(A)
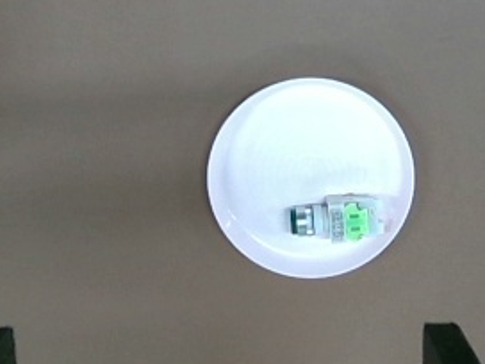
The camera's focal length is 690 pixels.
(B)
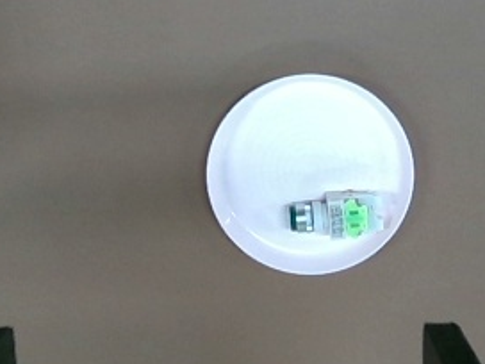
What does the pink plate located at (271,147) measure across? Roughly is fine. ~18 centimeters.
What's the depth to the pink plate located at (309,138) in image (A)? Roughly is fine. ~62 centimeters.
